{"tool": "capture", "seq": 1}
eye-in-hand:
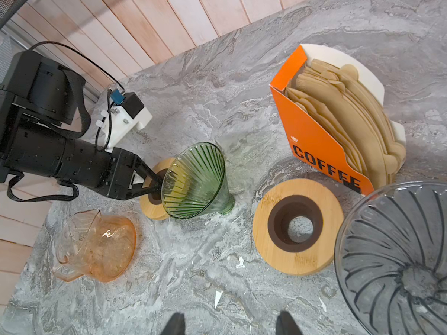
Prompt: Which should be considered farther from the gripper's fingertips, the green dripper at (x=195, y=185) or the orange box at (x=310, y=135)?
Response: green dripper

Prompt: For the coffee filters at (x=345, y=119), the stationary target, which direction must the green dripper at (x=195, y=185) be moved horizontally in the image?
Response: right

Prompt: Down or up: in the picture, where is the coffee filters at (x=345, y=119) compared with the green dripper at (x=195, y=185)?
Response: up

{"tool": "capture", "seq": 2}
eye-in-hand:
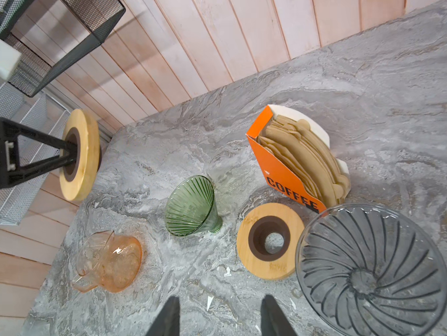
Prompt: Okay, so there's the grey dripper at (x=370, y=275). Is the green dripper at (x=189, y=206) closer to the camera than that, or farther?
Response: farther

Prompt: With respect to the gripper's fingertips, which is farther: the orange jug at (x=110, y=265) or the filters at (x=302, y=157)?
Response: orange jug

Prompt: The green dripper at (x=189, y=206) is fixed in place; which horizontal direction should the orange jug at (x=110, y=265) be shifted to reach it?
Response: right

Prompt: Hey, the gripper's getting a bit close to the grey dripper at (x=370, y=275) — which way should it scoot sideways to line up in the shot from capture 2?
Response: right

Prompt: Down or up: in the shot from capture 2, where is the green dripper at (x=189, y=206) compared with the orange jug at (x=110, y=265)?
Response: up

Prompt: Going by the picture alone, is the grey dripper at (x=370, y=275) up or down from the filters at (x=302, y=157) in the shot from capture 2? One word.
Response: down

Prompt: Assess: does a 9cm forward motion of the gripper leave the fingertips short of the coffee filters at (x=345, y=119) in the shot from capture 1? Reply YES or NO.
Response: YES

